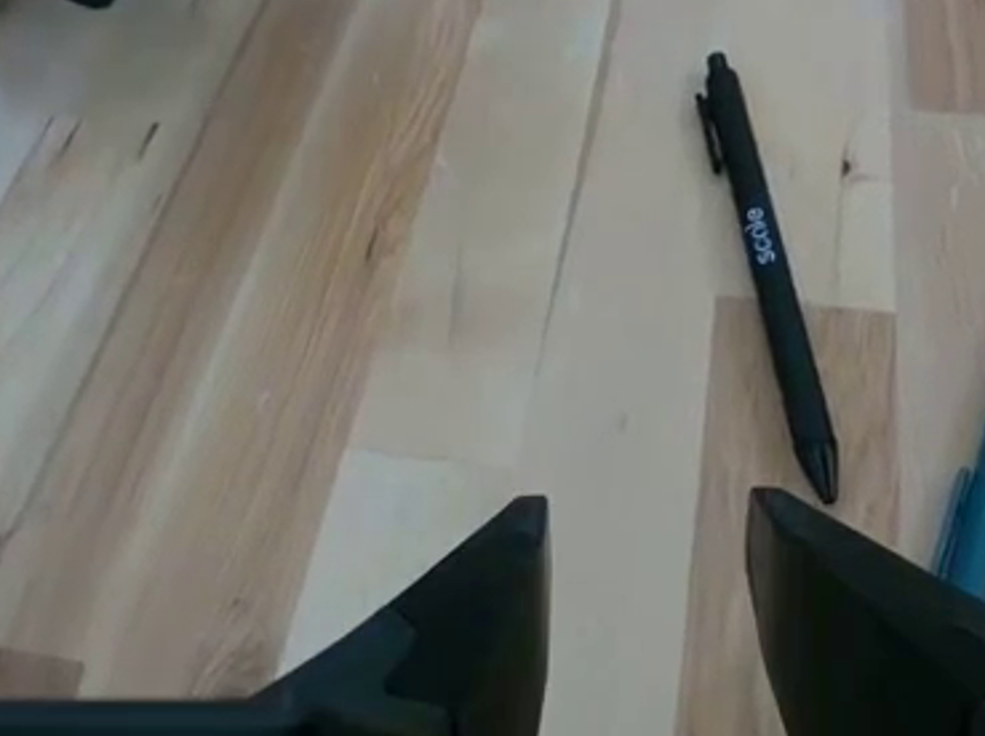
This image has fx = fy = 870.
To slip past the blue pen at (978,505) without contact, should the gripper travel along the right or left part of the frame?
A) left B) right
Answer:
A)
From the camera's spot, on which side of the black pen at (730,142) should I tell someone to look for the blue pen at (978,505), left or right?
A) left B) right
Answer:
B)
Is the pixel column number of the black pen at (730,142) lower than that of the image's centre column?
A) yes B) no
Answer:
B)
